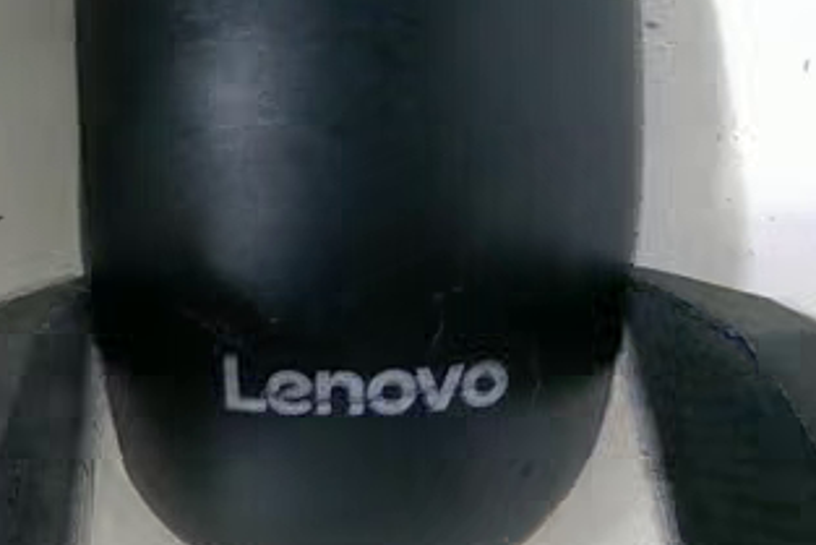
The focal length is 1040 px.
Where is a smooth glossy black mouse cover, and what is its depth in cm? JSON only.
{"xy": [358, 16], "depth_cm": 8.9}
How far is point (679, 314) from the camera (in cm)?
8.6
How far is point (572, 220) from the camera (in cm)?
9.3
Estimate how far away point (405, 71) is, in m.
0.089
